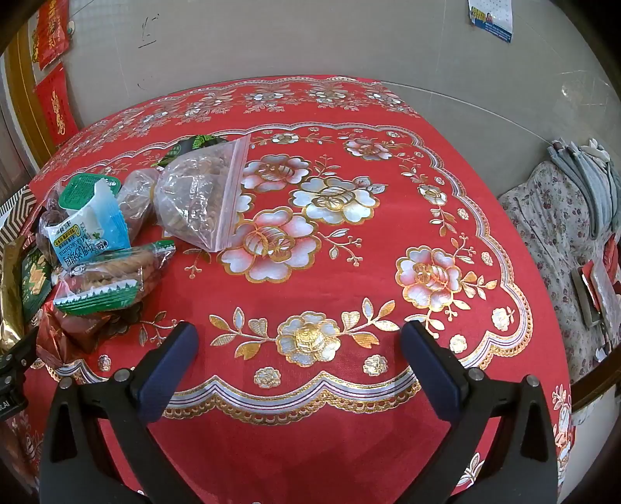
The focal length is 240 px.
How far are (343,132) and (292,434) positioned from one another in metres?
0.27

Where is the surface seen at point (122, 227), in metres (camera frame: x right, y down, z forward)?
(-0.111, -0.017, 0.121)

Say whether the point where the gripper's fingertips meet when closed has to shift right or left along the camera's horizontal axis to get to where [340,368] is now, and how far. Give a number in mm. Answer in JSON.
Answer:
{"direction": "right", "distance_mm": 19}

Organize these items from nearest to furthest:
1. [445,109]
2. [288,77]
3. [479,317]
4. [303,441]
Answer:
[303,441] → [479,317] → [288,77] → [445,109]

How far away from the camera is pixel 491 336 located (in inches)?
4.07

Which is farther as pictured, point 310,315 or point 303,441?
point 310,315

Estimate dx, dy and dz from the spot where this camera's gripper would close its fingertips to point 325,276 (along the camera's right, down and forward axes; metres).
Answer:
(0.014, -0.024, 0.004)

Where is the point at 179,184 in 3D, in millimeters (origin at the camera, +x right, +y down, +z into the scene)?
(-74, -43, 132)

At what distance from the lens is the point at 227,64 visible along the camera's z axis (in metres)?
0.40

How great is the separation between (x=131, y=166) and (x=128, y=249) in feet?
0.53

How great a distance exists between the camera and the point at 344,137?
0.755 feet

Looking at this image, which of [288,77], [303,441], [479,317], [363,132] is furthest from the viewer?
[288,77]

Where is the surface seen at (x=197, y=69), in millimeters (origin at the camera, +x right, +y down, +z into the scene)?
(-231, -424, 391)

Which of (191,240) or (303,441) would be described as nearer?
(303,441)

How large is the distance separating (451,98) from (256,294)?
0.70 m

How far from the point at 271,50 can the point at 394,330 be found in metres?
0.56

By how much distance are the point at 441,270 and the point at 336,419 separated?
0.11m

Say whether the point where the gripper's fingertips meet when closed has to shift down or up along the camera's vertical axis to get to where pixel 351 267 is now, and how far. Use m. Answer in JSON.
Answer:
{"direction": "up", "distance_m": 0.029}

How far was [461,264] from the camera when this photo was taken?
5.28 inches

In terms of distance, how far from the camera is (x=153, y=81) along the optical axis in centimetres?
38.6

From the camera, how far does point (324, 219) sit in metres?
0.16

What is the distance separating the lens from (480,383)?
0.177ft

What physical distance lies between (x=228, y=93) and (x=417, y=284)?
1.432 feet

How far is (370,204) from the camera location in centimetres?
16.7

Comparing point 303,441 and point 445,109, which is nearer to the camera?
point 303,441

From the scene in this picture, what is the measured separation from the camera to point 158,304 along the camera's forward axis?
0.12 m

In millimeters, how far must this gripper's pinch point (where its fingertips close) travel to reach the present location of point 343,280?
33
